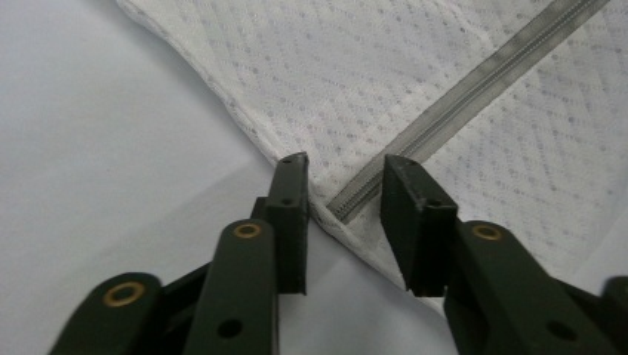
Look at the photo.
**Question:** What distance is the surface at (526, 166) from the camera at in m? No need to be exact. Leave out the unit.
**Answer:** 0.16

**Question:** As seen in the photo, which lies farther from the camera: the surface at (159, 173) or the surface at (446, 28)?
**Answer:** surface at (446, 28)

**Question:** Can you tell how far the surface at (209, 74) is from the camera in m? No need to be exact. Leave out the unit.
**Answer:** 0.15

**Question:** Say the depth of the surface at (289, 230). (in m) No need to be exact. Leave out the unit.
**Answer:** 0.08

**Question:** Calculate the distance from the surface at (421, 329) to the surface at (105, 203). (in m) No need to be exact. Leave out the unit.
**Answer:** 0.14

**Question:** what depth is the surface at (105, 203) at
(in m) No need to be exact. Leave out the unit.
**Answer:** 0.13

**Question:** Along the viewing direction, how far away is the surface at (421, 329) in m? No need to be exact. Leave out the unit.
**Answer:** 0.14

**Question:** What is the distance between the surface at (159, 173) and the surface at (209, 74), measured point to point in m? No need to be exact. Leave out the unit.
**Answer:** 0.05

